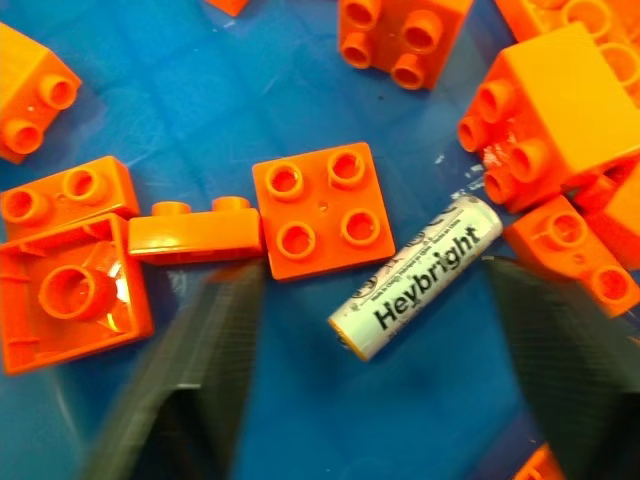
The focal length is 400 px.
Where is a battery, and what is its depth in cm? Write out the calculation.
Position in the image: (432, 260)
Endpoints: (345, 343), (488, 206)
Apparent size = sqrt((488 - 345)^2 + (343 - 206)^2) = 198 px
Real size: about 5.0 cm
Distance = focal length * real size / apparent size = 400 * 5.0 / 198 = 10.1 cm
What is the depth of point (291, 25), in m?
0.121
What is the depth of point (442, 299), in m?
0.106
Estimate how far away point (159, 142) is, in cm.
11.1
